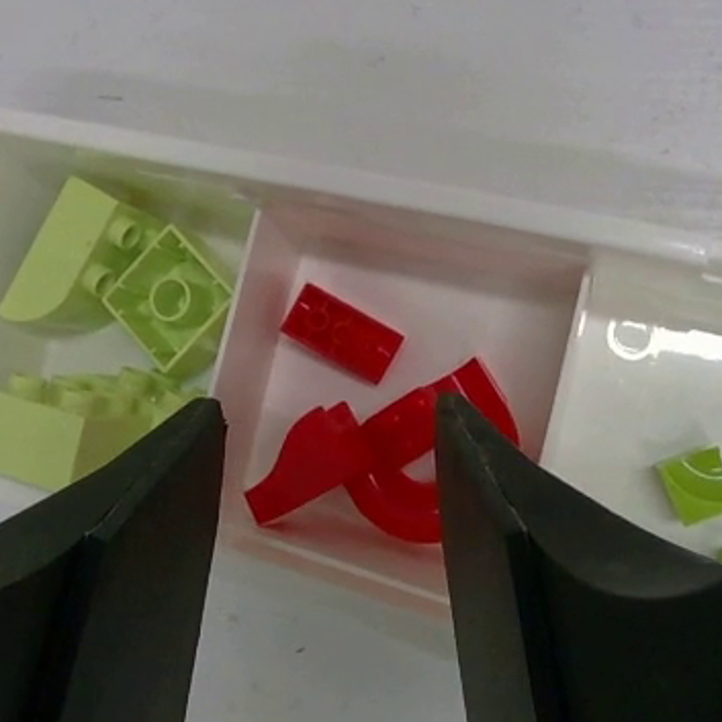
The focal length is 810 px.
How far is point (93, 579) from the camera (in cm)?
7.8
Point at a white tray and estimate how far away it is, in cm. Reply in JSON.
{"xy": [635, 342], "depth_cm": 22.1}
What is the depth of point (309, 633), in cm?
24.0
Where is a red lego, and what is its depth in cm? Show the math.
Pixel: (326, 324)
Edge pixels: (294, 307), (390, 361)
Size in the image = √((390 − 294)² + (361 − 307)²) = 110 px
Physical size ≈ 3.1 cm
Depth = focal length × physical size / size in the image = 810 × 3.1 / 110 = 22.8 cm
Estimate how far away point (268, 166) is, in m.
0.192
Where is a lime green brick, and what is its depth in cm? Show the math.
Pixel: (700, 487)
Edge pixels: (689, 454), (711, 516)
Size in the image = √((711 − 689)² + (516 − 454)²) = 66 px
Physical size ≈ 1.7 cm
Depth = focal length × physical size / size in the image = 810 × 1.7 / 66 = 20.9 cm
